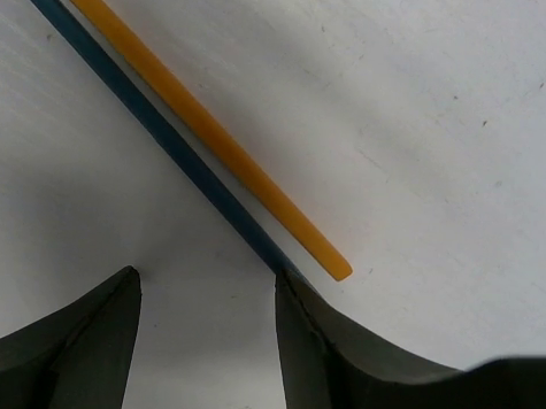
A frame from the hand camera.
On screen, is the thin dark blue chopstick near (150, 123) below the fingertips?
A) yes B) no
B

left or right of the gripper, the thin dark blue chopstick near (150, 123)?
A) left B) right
A

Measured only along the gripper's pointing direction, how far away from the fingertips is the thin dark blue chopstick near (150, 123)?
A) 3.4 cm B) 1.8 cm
B

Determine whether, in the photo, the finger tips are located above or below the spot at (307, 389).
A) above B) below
A

